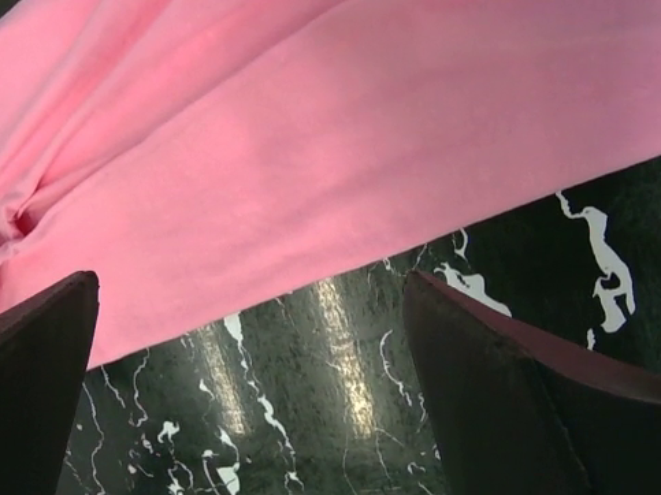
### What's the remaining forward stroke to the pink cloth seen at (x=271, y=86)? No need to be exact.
12 cm

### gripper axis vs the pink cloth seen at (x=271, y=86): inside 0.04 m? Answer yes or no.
yes

